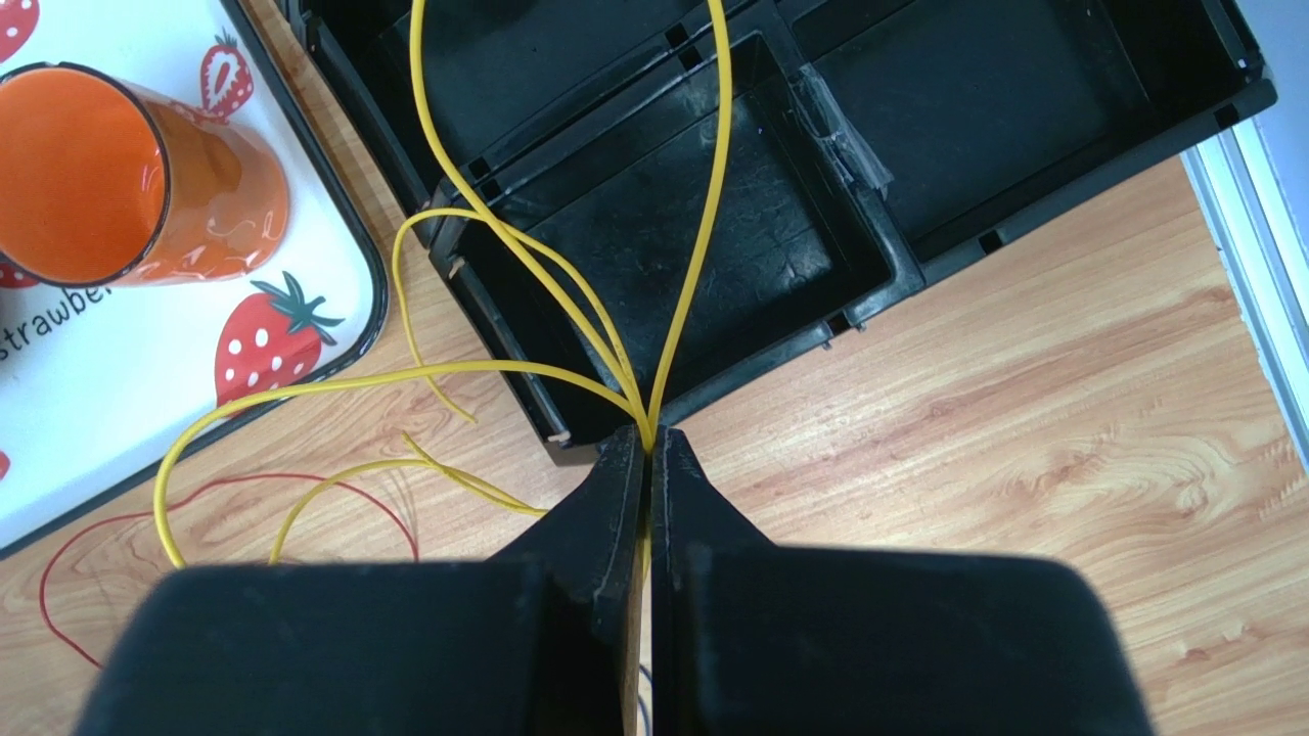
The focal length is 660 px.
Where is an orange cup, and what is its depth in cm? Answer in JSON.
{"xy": [143, 187], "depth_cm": 32.7}
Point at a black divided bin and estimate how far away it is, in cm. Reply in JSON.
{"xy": [943, 116], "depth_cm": 31.2}
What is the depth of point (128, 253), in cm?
30.6
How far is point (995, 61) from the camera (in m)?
0.31
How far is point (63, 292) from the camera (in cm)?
36.0
